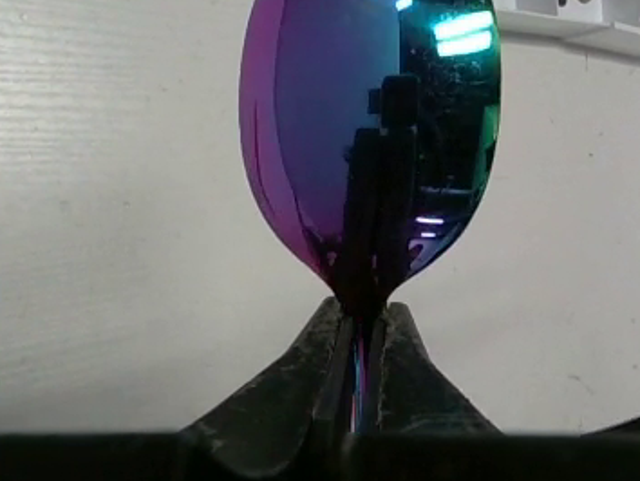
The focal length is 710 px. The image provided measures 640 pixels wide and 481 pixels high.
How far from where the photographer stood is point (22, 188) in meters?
0.28

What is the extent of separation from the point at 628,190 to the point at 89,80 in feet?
1.35

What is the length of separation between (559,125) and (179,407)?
0.32 metres

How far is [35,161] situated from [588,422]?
1.341 feet

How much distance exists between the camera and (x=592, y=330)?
1.652 ft

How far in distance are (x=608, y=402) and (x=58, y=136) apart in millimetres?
426

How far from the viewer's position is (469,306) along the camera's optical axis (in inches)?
16.67

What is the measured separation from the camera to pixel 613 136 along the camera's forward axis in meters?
0.52

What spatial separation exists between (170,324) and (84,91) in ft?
0.33

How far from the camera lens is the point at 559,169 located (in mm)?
477

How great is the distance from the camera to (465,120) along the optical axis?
123mm

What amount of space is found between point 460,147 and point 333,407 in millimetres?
56

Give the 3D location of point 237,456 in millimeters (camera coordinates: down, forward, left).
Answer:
(21, 71, 8)

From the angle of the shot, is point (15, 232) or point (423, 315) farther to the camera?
point (423, 315)

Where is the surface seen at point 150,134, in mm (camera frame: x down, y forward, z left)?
(-44, 305, 70)

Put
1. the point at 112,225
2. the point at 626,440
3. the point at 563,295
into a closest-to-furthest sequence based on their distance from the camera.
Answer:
the point at 626,440, the point at 112,225, the point at 563,295

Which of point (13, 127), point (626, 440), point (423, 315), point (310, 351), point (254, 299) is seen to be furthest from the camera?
point (423, 315)

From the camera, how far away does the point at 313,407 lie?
0.289 feet

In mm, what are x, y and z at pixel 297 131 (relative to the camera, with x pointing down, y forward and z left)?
(-18, 121, 4)

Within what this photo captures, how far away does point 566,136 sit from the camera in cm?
48.3

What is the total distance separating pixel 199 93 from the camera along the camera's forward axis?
31.8cm

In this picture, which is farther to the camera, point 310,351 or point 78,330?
point 78,330

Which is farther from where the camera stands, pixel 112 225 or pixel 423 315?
pixel 423 315
